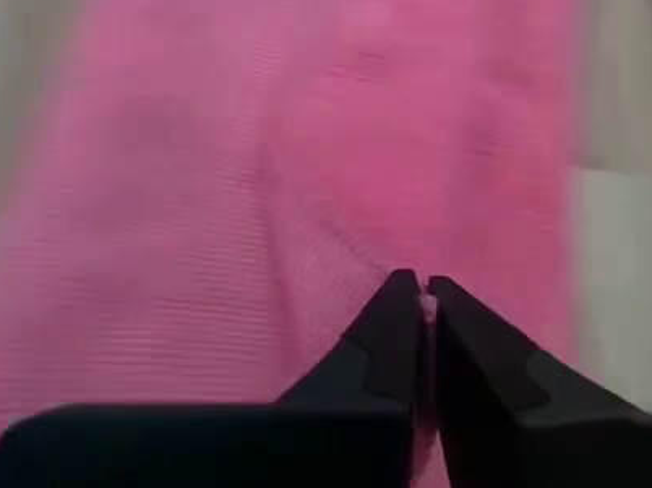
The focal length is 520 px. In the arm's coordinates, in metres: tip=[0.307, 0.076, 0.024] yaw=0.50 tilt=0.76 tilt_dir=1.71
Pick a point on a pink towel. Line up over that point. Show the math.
Pink towel: pixel (304, 135)
Where the gripper would land: (382, 309)
Error right in the image ≈ -0.022 m
Error up in the image ≈ 0.046 m
Image right, in the arm's axes = (cos(yaw), sin(yaw)) = (cos(0.50), sin(0.50)) = (0.878, 0.479)
Image up, in the arm's axes = (-sin(yaw), cos(yaw)) = (-0.479, 0.878)
Move = error right * image right + error up * image up = -0.022 * (0.878, 0.479) + 0.046 * (-0.479, 0.878) = (-0.041, 0.030) m
New position = tip + move = (0.307, 0.076) + (-0.041, 0.030) = (0.266, 0.106) m
Distance to move = sqrt((-0.041)^2 + 0.030^2) = 0.051 m
Lined up before the move (within 0.02 m)? 0.051 >= 0.02, so no
